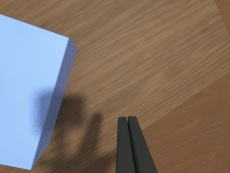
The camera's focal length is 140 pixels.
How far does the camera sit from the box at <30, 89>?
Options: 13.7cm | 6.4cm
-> 13.7cm
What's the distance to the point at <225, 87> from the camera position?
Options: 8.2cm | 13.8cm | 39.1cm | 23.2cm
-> 23.2cm
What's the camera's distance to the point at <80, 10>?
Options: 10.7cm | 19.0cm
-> 19.0cm
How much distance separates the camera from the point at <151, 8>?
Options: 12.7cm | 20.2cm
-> 20.2cm
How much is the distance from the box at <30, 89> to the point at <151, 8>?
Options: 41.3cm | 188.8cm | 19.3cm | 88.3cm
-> 19.3cm
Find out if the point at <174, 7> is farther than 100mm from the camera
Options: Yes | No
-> Yes
